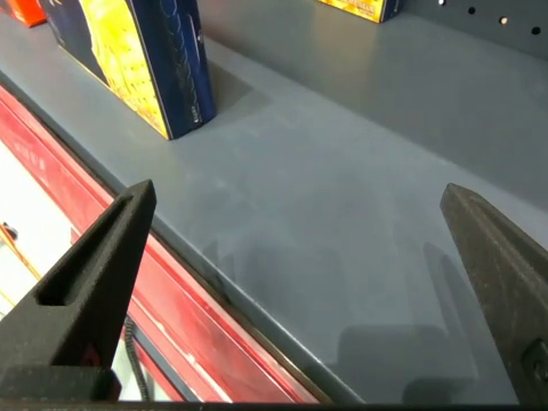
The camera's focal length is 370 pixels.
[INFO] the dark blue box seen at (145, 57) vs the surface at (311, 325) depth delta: 1.6 in
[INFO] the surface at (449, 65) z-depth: 11.6 in
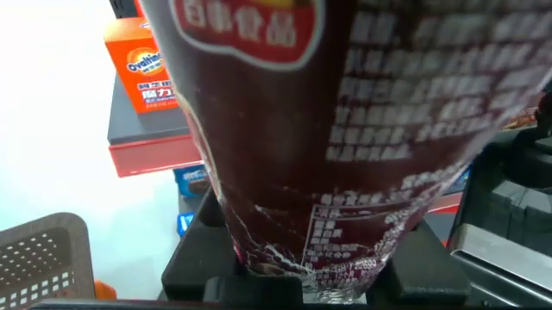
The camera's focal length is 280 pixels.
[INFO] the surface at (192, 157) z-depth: 13.6 in
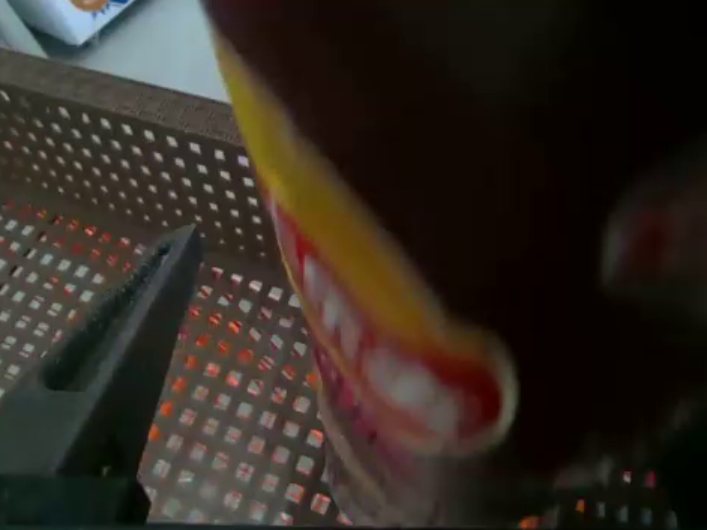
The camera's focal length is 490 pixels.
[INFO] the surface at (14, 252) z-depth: 10.2 in
